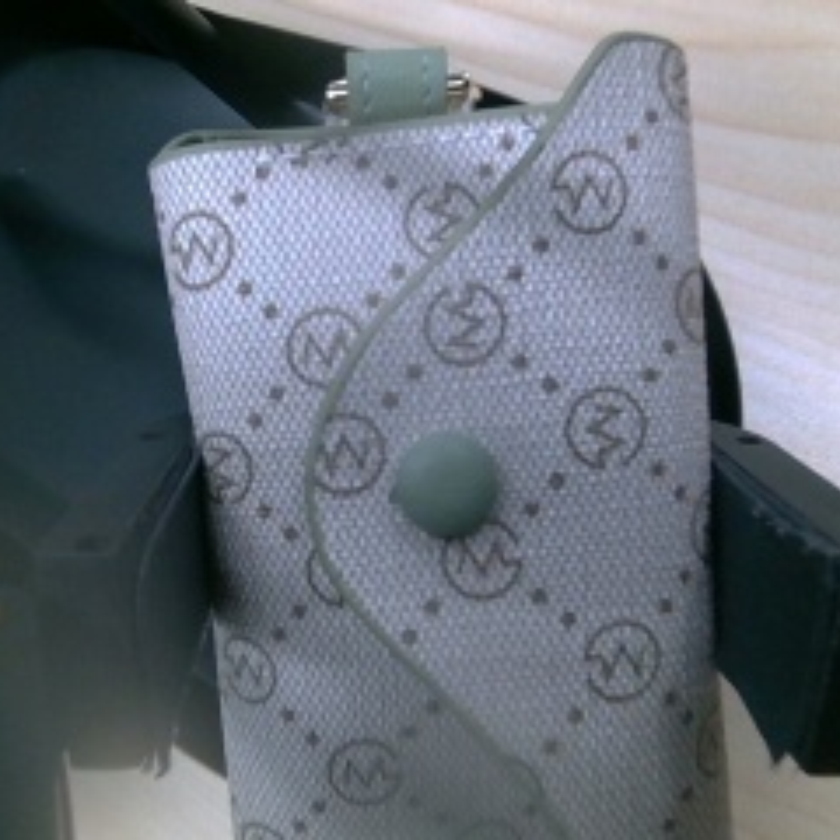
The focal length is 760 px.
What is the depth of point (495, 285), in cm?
7.4
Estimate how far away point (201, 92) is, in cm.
21.2
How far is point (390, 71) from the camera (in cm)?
7.8
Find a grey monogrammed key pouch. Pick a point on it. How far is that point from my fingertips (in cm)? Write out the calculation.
Where the fingertips would meet: pixel (432, 478), depth ≈ 11.2 cm
Grey monogrammed key pouch: pixel (456, 491), depth ≈ 7.5 cm
Ahead = object depth - fingertip depth = 7.5 - 11.2 = -3.7 cm
Right of the fingertips ≈ -0.1 cm
Down from the fingertips ≈ -0.1 cm
Distance = √(ahead² + right² + down²) = √((-3.7)² + (-0.1)² + (-0.1)²) = 3.7 cm
